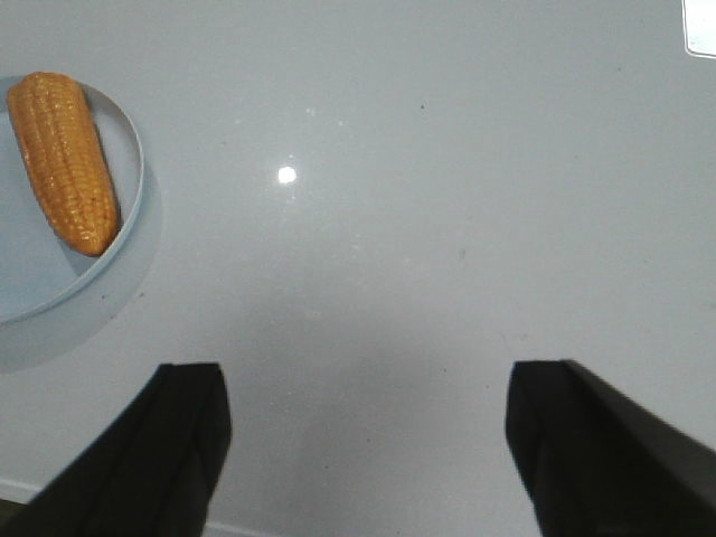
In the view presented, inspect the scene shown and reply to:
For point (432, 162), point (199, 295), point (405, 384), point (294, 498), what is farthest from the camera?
point (432, 162)

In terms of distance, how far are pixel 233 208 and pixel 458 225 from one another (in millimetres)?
148

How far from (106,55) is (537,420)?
433mm

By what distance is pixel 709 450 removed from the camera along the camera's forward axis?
78 millimetres

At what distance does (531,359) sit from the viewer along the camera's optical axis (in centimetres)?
32.0

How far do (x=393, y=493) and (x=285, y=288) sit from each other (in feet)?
0.44

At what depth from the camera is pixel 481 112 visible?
1.280ft

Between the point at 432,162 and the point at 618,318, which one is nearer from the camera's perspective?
the point at 618,318

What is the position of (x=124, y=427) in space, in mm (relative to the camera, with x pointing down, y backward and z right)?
(27, -88, -37)

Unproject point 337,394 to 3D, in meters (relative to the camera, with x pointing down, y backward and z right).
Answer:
(0.080, -0.319, -0.010)

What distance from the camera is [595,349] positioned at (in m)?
0.32

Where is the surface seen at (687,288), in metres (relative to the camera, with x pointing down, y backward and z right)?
(0.020, -0.337, 0.202)

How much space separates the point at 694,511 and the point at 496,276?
280mm

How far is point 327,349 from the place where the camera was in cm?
32.9

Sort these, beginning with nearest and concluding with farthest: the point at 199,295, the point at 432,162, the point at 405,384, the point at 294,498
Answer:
1. the point at 294,498
2. the point at 405,384
3. the point at 199,295
4. the point at 432,162

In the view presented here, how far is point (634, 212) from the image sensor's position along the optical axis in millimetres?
357

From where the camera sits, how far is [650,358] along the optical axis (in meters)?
0.32

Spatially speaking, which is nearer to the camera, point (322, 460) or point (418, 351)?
point (322, 460)

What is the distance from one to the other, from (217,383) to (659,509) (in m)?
0.07

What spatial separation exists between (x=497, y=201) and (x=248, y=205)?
6.46 inches

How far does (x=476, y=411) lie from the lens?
0.31m

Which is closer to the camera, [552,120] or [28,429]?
[28,429]

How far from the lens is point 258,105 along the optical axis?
39.8 centimetres
